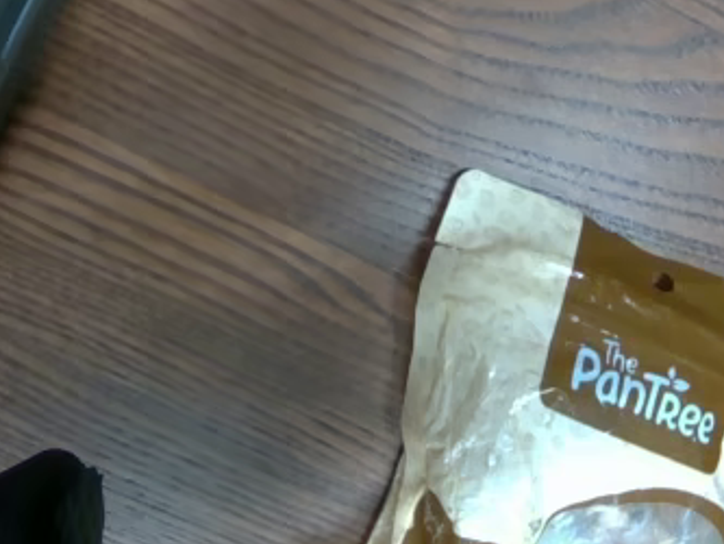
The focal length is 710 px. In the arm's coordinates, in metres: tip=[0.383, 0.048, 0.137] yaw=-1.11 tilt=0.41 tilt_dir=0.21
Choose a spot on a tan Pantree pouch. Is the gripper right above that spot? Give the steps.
Tan Pantree pouch: at (622, 384)
Spot straight below the gripper: (378, 318)
Gap right in the picture ≈ 0.073 m
Gap up in the picture ≈ -0.015 m
Picture right, in the arm's axes = (cos(yaw), sin(yaw)) = (cos(-1.11), sin(-1.11)) = (0.445, -0.896)
Picture up, in the arm's axes = (-sin(yaw), cos(yaw)) = (0.896, 0.445)
Move = gap right × picture right + gap up × picture up = 0.073 × (0.445, -0.896) + (-0.015) × (0.896, 0.445) = (0.019, -0.072) m
New position = tip + move = (0.383, 0.048) + (0.019, -0.072) = (0.402, -0.024) m
Length of the move = √(0.019² + (-0.072)²) = 0.074 m
Lined up (within 0.02 m)? 0.074 ≥ 0.02, so no
